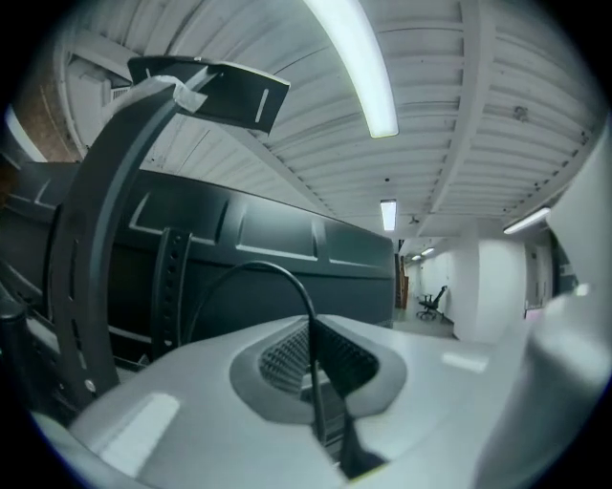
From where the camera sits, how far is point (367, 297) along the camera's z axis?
27.8 cm

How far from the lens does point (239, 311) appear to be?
0.156 metres

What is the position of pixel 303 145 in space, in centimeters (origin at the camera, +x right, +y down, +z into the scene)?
(-5.8, -106.0, 136.3)

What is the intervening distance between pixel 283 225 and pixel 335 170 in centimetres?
179.8

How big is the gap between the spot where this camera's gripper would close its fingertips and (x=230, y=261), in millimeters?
130

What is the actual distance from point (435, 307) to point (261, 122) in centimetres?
566.3

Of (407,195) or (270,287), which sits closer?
(270,287)

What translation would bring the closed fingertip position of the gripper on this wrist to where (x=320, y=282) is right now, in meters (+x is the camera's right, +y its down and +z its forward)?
(0.011, 0.008, 0.120)

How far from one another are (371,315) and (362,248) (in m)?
0.148

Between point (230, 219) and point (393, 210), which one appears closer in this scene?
point (230, 219)

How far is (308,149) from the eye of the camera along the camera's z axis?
4.643 ft

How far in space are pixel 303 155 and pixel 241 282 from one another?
1.725 meters

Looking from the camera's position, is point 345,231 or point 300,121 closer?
point 345,231

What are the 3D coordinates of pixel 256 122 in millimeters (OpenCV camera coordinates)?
(-83, -193, 180)

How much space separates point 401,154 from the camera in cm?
124.4

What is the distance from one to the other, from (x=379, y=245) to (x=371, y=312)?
17.2cm

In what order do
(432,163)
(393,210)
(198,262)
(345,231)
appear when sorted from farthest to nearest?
(393,210) > (432,163) > (345,231) > (198,262)

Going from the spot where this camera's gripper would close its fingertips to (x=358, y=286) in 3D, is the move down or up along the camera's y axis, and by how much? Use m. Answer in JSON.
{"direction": "down", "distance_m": 0.029}

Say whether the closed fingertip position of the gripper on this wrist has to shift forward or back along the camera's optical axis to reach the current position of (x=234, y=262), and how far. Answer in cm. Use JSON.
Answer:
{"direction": "forward", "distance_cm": 6.5}

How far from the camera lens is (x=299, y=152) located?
1470mm

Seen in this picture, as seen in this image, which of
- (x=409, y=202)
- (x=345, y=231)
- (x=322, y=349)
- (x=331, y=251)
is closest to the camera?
(x=322, y=349)

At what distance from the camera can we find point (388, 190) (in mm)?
1956

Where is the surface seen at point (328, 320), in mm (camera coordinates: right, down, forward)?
(14, 54, 94)

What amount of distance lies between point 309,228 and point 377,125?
37.93 inches

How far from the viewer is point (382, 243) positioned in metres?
0.370

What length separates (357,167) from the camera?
5.258 feet

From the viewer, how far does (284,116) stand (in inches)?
39.53
